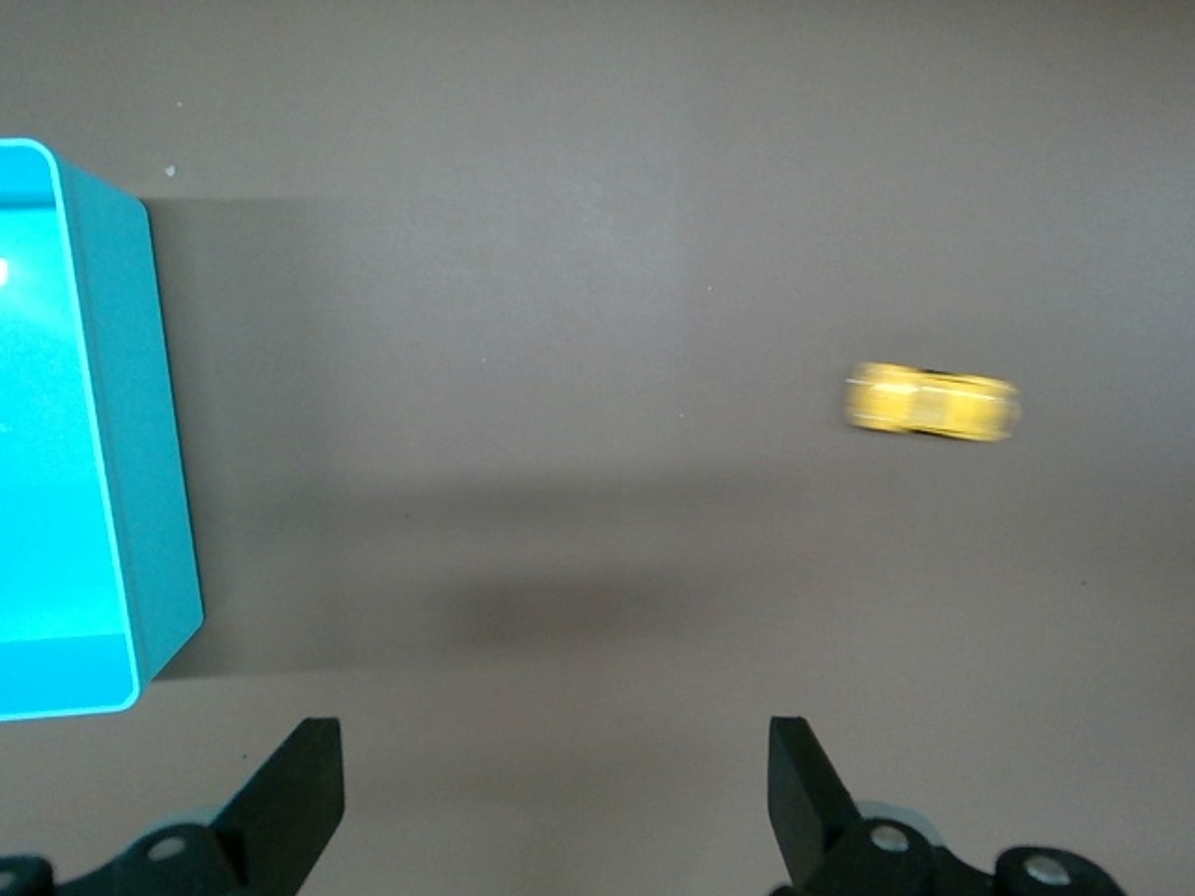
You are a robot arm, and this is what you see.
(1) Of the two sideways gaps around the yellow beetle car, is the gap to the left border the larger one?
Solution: yes
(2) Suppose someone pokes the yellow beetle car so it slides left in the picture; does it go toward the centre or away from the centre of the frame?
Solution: toward the centre
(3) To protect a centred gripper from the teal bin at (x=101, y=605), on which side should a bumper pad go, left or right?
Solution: left
